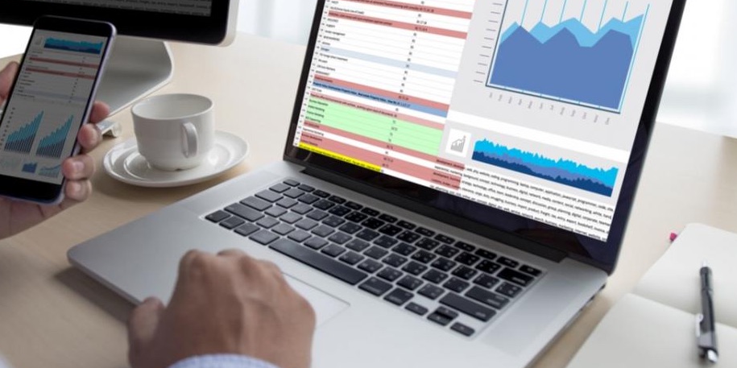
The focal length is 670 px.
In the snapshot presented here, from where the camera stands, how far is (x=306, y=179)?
0.78 meters

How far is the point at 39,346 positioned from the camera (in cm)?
53

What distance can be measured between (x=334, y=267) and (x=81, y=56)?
34 centimetres

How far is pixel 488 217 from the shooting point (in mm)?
660

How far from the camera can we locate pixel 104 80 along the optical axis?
1.07 meters

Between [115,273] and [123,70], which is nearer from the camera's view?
[115,273]

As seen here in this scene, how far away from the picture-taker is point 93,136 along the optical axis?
25.3 inches

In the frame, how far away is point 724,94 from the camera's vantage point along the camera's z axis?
180 cm

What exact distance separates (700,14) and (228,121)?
4.44 ft

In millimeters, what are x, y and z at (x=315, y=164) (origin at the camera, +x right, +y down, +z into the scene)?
(-62, -22, 778)

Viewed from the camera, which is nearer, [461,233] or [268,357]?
[268,357]

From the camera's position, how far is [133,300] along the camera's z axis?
0.57m

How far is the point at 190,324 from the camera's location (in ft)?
1.50

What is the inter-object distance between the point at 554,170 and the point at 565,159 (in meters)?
0.01

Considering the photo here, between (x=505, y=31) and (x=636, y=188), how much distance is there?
0.64 ft

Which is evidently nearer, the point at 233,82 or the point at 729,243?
the point at 729,243

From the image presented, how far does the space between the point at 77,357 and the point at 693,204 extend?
0.68m

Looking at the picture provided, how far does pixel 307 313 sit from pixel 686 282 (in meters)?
0.36

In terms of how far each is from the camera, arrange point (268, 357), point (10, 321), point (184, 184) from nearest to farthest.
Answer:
1. point (268, 357)
2. point (10, 321)
3. point (184, 184)

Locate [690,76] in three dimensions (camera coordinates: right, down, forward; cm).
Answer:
(89, -29, 184)

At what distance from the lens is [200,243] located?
0.65 m

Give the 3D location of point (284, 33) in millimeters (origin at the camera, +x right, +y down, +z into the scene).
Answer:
(-320, -575, 2563)

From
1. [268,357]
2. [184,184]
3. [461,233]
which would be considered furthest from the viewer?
[184,184]
